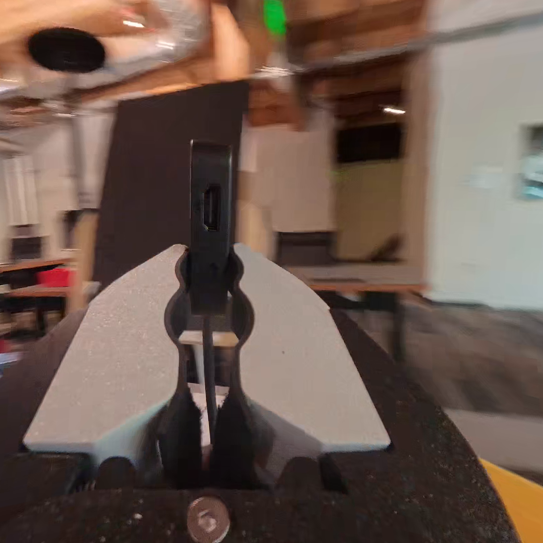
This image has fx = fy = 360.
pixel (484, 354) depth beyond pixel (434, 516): 2.95 m
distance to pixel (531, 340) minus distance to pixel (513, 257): -1.11 m
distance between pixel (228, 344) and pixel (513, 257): 4.66 m
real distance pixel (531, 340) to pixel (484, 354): 0.58 m
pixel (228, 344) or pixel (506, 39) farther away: pixel (506, 39)
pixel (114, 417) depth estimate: 0.06 m
